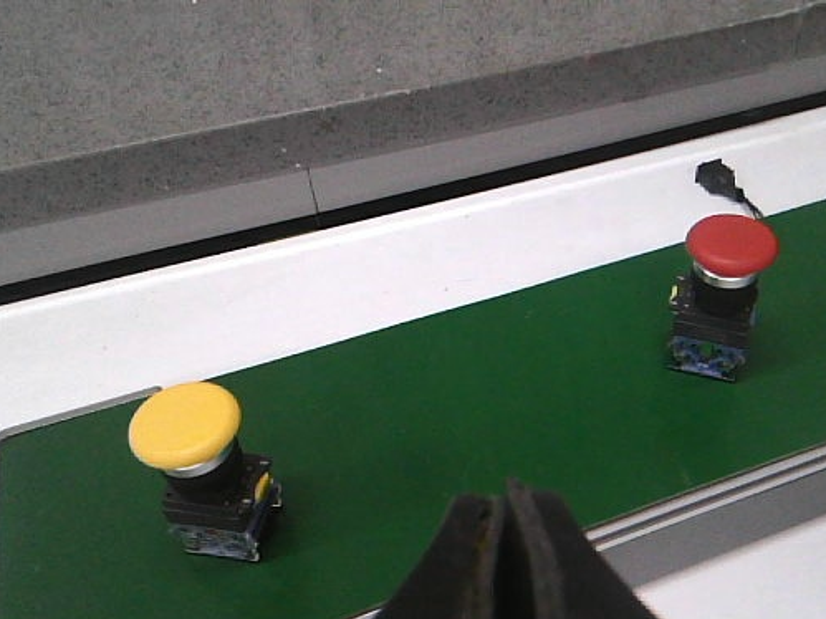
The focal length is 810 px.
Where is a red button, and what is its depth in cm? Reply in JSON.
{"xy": [735, 247], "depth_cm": 34.7}
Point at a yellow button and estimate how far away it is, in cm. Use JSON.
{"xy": [187, 422], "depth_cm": 29.4}
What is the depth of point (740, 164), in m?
0.624
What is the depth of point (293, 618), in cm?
31.9
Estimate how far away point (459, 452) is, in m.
0.369
